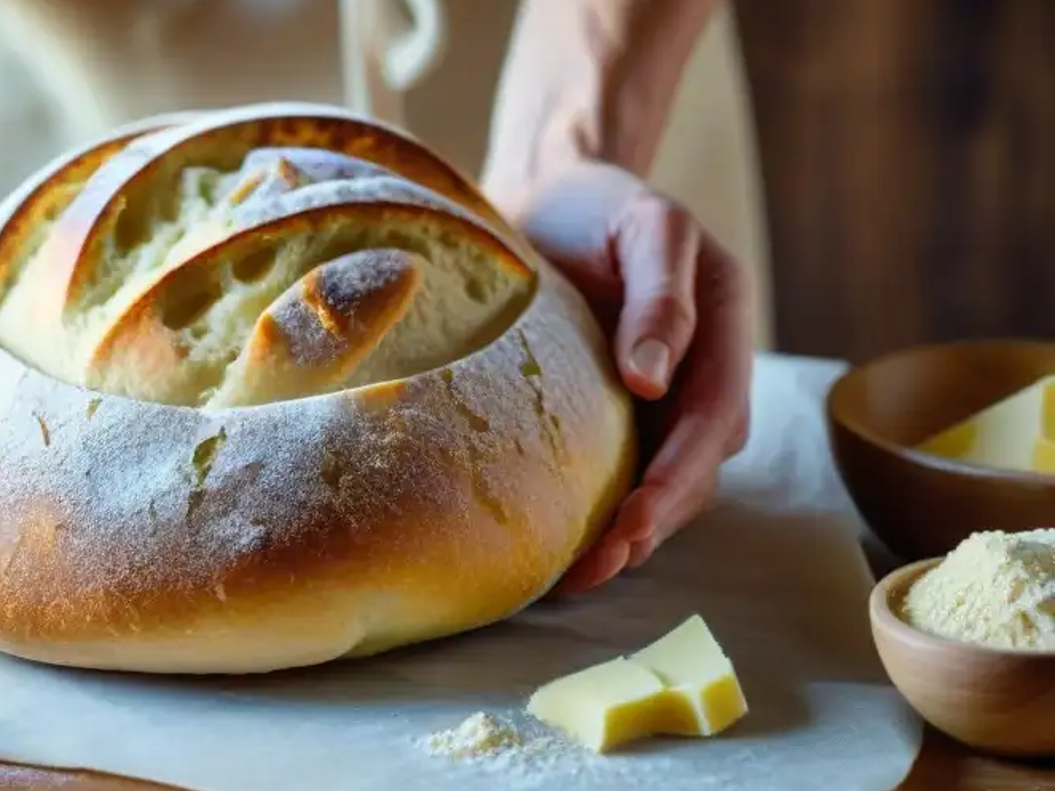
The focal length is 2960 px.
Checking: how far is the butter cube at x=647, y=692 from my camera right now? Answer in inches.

39.9 inches

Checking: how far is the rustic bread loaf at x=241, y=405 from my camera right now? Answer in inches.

41.6 inches

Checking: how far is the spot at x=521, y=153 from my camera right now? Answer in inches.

52.0 inches

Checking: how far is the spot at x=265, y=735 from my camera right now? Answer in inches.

40.3 inches

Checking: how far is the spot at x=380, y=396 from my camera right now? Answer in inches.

41.6 inches

